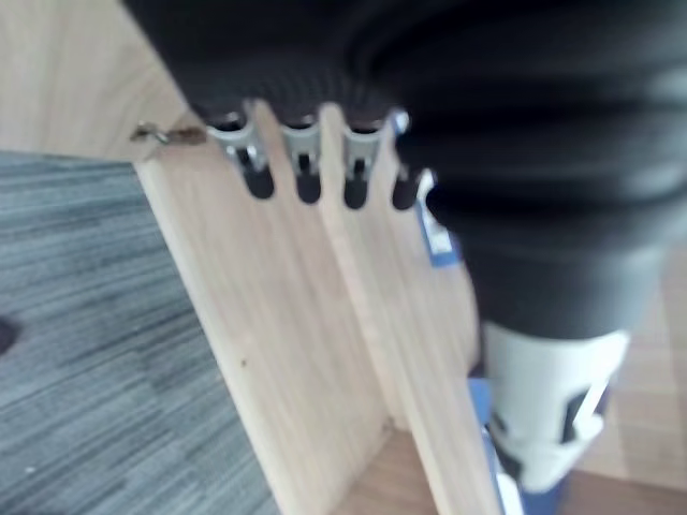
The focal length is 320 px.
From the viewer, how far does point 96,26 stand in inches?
10.44

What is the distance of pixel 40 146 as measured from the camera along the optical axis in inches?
17.82

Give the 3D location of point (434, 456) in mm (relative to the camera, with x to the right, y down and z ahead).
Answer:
(96, 226, 384)

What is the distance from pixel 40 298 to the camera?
495 millimetres

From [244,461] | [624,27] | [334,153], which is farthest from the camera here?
[244,461]

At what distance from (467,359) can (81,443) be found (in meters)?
0.613

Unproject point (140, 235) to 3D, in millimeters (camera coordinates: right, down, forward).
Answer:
(-396, -56, 607)

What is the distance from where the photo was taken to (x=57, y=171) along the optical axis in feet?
1.737

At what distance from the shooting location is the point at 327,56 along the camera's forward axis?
0.047 m

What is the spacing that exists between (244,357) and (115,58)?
0.513 meters

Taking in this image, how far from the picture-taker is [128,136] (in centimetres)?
47.3

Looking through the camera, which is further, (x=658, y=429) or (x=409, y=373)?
(x=658, y=429)

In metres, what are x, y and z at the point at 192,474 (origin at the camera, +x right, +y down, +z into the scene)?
(-0.304, 0.398, 0.617)

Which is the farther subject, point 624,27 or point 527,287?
point 527,287

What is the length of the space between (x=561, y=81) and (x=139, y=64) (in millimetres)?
414

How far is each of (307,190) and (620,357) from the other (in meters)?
0.628

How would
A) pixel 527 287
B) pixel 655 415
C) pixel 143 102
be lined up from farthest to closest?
pixel 655 415 → pixel 143 102 → pixel 527 287

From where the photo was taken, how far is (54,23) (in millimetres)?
252

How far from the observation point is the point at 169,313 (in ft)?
2.052

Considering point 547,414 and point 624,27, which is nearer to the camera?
point 624,27

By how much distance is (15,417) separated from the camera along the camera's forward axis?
0.456 m

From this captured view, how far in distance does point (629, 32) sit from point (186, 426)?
760 mm

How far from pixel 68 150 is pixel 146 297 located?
262 mm
